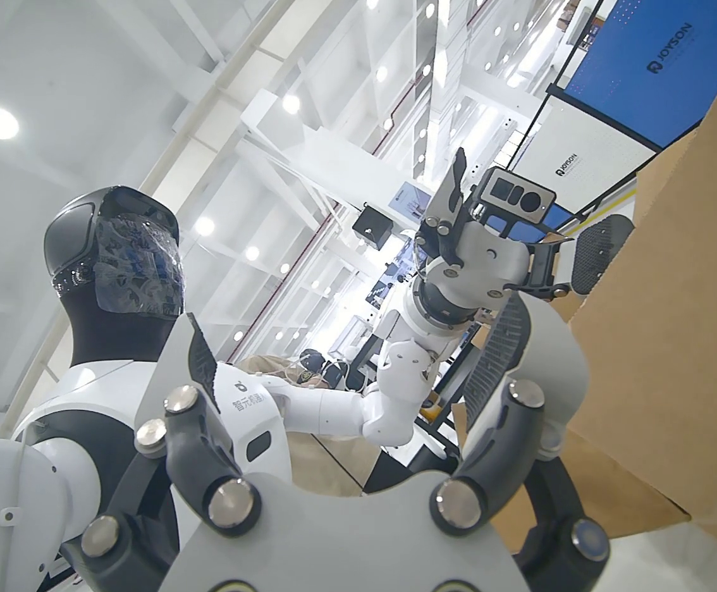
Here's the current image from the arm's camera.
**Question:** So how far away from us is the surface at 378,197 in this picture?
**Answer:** Roughly 4336 millimetres from the viewpoint.

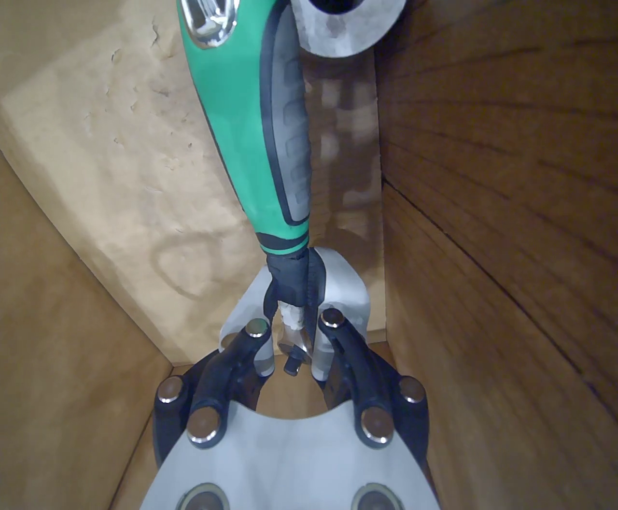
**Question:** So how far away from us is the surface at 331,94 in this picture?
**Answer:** Roughly 110 millimetres from the viewpoint.

